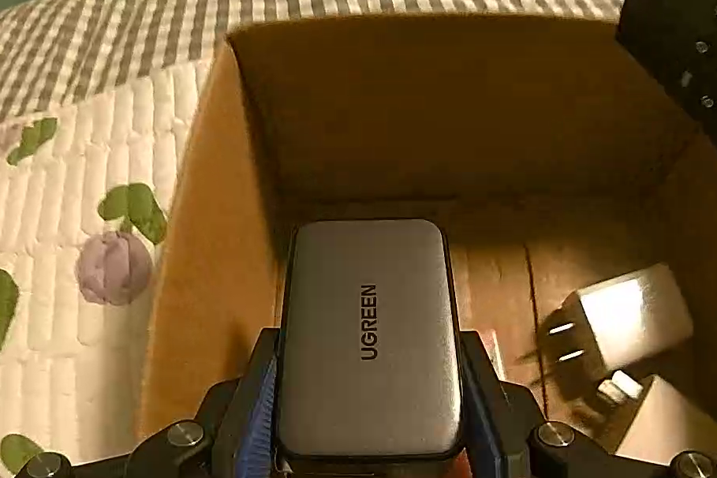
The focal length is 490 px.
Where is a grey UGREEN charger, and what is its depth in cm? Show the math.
Location: (371, 382)
Edge pixels: (278, 355), (456, 355)
Size in the image = 456 − 278 = 178 px
Real size ≈ 4.0 cm
Distance = focal length × real size ÷ size in the image = 490 × 4.0 ÷ 178 = 11.0 cm
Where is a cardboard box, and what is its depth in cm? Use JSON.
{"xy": [559, 173], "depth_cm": 22.3}
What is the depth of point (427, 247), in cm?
12.2
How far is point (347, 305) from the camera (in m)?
0.113
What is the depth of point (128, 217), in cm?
23.7
